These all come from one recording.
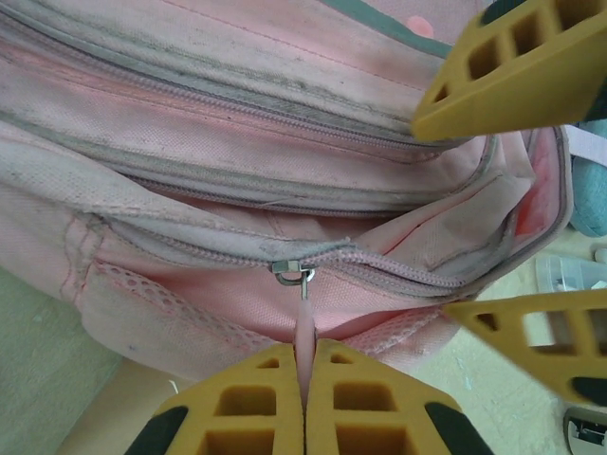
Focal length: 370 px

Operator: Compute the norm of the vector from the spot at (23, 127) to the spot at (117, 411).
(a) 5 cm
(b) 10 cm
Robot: b
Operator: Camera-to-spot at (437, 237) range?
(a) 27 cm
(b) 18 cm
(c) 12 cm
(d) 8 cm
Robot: c
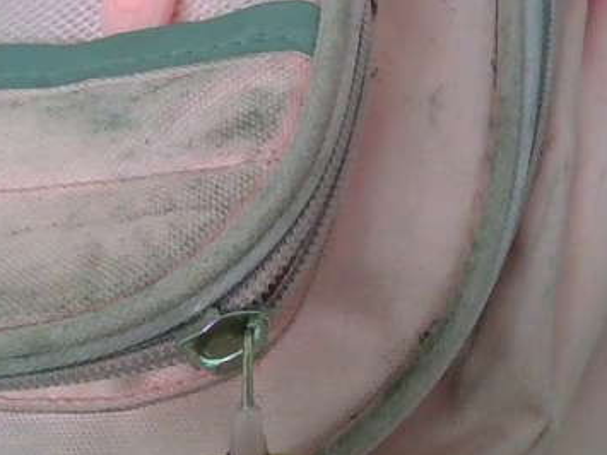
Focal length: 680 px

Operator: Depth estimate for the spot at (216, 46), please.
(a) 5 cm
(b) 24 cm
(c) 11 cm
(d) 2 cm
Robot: c
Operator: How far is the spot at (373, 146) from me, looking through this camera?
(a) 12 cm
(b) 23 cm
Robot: a
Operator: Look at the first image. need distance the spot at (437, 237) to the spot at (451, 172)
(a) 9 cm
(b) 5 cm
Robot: b
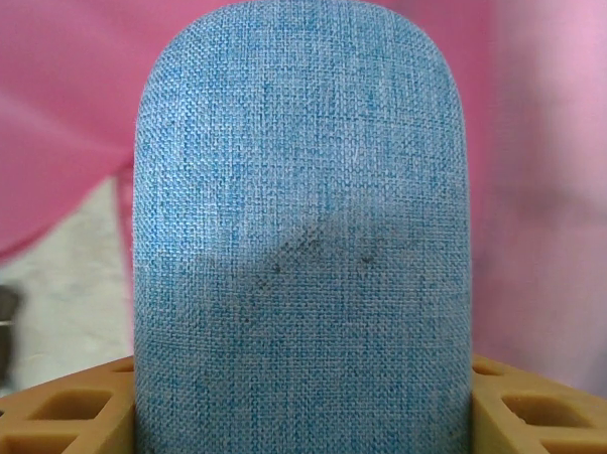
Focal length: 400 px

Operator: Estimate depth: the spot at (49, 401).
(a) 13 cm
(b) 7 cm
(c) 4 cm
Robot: b
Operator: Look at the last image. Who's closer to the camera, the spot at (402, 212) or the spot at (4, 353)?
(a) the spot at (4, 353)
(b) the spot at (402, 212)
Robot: b
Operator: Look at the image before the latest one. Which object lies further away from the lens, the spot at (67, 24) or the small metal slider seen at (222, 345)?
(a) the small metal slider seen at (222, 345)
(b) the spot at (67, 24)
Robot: b
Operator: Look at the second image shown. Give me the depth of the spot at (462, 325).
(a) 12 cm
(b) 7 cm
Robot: a
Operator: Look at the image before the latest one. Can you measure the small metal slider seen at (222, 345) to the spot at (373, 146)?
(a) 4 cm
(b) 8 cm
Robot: a
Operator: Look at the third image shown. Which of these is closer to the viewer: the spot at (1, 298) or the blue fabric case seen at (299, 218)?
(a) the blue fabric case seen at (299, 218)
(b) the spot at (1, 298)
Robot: a
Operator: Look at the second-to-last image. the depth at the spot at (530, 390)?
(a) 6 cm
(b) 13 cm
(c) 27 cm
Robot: b
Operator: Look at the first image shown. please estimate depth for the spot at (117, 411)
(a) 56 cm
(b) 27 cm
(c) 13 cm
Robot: c
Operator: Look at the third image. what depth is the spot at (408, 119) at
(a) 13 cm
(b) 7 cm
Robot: b
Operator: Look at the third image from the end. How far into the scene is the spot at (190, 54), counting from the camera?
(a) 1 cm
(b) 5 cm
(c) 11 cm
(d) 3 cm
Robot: c
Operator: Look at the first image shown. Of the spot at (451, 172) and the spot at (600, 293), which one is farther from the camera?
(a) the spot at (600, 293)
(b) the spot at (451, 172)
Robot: b
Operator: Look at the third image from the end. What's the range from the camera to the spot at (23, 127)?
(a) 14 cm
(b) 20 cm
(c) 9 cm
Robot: c
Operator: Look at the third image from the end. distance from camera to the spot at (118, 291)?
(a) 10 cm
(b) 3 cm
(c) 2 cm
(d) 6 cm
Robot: a
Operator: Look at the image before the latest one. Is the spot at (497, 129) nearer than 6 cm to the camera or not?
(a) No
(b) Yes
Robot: a
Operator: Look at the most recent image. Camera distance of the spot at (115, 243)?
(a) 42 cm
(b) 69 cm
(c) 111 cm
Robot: a
